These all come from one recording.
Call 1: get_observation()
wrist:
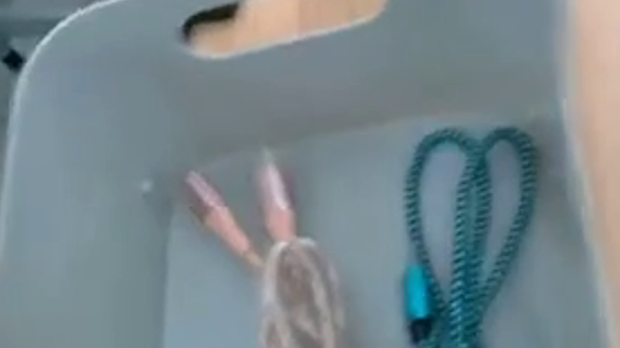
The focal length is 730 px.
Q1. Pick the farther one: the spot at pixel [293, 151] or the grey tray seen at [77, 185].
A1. the spot at pixel [293, 151]

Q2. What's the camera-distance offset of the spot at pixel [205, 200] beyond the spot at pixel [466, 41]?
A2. 4.1 cm

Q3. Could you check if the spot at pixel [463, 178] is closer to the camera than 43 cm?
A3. yep

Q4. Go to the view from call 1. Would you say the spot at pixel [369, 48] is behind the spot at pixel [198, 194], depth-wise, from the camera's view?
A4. nope

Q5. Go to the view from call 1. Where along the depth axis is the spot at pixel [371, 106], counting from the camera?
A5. 23.4 cm

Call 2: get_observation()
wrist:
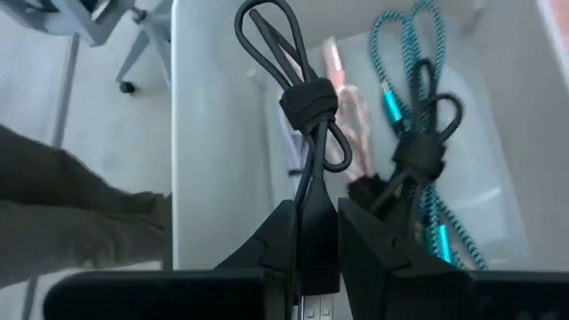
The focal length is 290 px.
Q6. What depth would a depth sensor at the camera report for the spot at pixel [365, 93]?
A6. 16.1 cm

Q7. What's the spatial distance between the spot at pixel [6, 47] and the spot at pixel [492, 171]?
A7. 299.4 cm

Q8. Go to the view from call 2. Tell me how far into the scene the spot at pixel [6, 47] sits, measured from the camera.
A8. 207.2 cm

